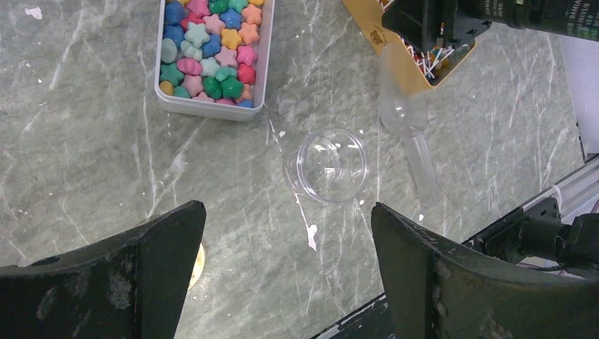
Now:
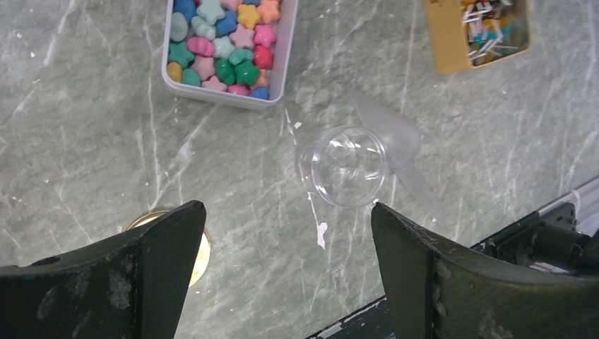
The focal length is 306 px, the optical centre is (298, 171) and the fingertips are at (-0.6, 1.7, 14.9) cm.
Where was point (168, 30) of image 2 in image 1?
[159, 53]
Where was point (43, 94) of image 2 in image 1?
[48, 115]
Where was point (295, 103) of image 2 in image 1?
[278, 114]
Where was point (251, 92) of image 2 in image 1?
[237, 104]
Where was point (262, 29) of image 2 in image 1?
[244, 49]
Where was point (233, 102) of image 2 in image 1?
[221, 113]
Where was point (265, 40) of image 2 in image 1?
[247, 59]
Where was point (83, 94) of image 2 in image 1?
[85, 114]
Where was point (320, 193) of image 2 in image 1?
[309, 194]
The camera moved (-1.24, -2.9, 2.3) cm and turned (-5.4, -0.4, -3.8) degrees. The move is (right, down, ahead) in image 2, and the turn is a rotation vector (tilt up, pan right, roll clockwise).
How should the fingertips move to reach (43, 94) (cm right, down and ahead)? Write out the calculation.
In image 1: (48, 115)
Lens distortion: small
Corrected for the turn = (48, 115) rotated by (5.4, 0.4, 3.8) degrees = (51, 68)
Shift in y = 68 − 94 = -26 px
Pixels from centre = 68 − 171 = -103 px
Depth = (focal length × move down − pixels from centre × move ahead) ÷ shift = (306 × (-2.9) − (-103) × 2.3) ÷ (-26) = (-887.4 − (-236.9)) ÷ (-26) = -650.5 ÷ (-26) = 25.0 cm
Right of the camera ≈ -21.2 cm
Down from the camera ≈ -6.3 cm
From the fingertips = (right, down, depth) − fingertips = (-21.2, -6.3, 25.0) − (-0.6, 1.7, 14.9) = (-20.6, -8.0, 10.1) cm
Between the fingers? no
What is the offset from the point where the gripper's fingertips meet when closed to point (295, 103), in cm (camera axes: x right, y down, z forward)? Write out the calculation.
In image 1: (278, 114)
Lens distortion: small
Corrected for the turn = (278, 114) rotated by (5.4, 0.4, 3.8) degrees = (285, 82)
Shift in y = 82 − 103 = -21 px
Pixels from centre = 82 − 171 = -89 px
Depth = (focal length × move down − pixels from centre × move ahead) ÷ shift = (306 × (-2.9) − (-89) × 2.3) ÷ (-21) = (-887.4 − (-204.7)) ÷ (-21) = -682.7 ÷ (-21) = 32.5 cm
Right of the camera = (x − centre x) × depth ÷ focal length = (295 − 298) × 32.5 ÷ 306 = -0.3 cm
Down from the camera = (y − centre y) × depth ÷ focal length = (103 − 171) × 32.5 ÷ 306 = -7.2 cm
From the fingertips = (right, down, depth) − fingertips = (-0.3, -7.2, 32.5) − (-0.6, 1.7, 14.9) = (0.3, -8.9, 17.6) cm
Between the fingers? no
